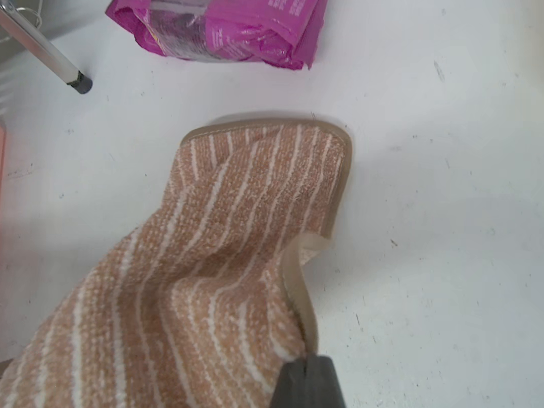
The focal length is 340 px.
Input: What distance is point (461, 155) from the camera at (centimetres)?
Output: ~22.5 cm.
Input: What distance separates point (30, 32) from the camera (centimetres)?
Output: ~26.2 cm.
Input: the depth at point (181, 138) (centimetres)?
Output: ~27.2 cm.
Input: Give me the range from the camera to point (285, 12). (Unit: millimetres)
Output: ~220 mm.
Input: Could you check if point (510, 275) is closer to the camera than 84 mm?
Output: No.
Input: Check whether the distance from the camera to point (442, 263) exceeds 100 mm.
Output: Yes.
